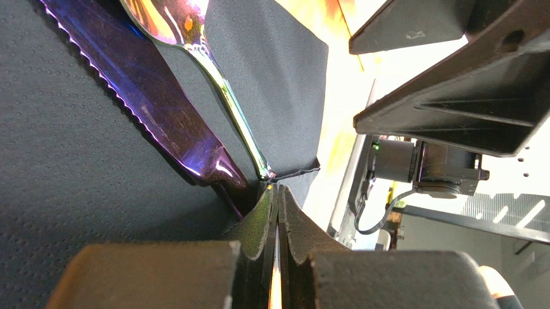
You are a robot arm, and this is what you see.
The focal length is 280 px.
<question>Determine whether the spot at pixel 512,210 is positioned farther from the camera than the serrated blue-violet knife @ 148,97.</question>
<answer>yes</answer>
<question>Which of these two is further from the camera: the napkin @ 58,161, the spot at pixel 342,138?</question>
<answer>The more distant is the spot at pixel 342,138.</answer>
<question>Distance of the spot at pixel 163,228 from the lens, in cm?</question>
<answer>Estimated at 9.6 centimetres.</answer>
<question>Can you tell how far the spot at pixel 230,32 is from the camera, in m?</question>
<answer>0.112 metres or so.</answer>
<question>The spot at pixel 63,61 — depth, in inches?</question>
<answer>Around 2.5 inches.</answer>
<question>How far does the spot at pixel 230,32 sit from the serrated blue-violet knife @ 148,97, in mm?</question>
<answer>I get 49 millimetres.</answer>
